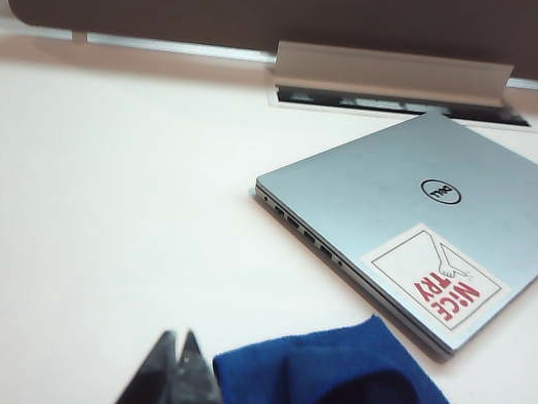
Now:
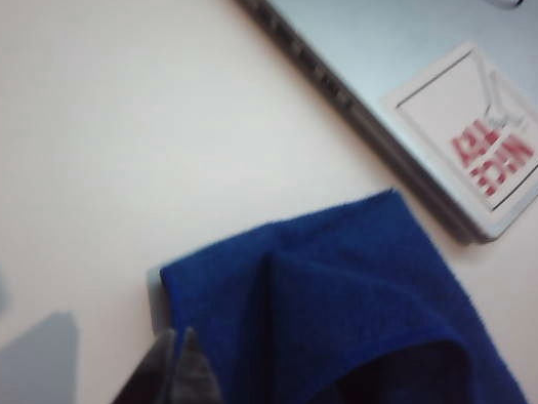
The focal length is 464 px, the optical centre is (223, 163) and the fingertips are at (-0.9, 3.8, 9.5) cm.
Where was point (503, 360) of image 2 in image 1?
out of view
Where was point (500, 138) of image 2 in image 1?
[452, 284]
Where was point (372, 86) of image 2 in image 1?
[354, 249]
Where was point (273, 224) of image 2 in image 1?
[290, 336]
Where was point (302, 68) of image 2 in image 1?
[307, 243]
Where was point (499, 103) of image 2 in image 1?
[448, 262]
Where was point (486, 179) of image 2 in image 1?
[443, 309]
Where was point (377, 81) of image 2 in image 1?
[357, 247]
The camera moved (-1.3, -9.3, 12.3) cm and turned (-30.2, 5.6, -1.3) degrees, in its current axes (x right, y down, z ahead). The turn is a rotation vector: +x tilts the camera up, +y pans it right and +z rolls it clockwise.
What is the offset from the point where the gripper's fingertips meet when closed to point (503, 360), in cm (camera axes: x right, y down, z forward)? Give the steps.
Match in image 1: out of view, so can't triangulate
Depth by eye ≈ 22.3 cm
Right of the camera = (x - centre x) * depth / focal length = (503 - 223) * 22.3 / 464 = 13.5 cm
Down from the camera = (y - centre y) * depth / focal length = (360 - 163) * 22.3 / 464 = 9.5 cm
From the fingertips = (right, down, depth) - fingertips = (13.5, 9.5, 22.3) - (-0.9, 3.8, 9.5) = (14.4, 5.7, 12.8) cm
Between the fingers? no
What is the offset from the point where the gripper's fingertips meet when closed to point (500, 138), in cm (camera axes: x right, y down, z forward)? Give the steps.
Match in image 1: (452, 284)
Lens distortion: small
Without the rotation = (452, 284) rotated by (30.2, -5.6, 1.3) degrees = (398, 38)
Disparity in x = 398 - 500 = -102 px
Pixels from centre = 398 - 223 = 175 px
Depth = (focal length * move right - pixels from centre * move ahead) / disparity = (464 * (-1.3) - 175 * 12.3) / (-102) = (-603.2 - 2152.5) / (-102) = -2755.7 / (-102) = 27.0 cm
Right of the camera = (x - centre x) * depth / focal length = (500 - 223) * 27.0 / 464 = 16.1 cm
Down from the camera = (y - centre y) * depth / focal length = (138 - 163) * 27.0 / 464 = -1.5 cm
From the fingertips = (right, down, depth) - fingertips = (16.1, -1.5, 27.0) - (-0.9, 3.8, 9.5) = (17.0, -5.3, 17.5) cm
Between the fingers? no
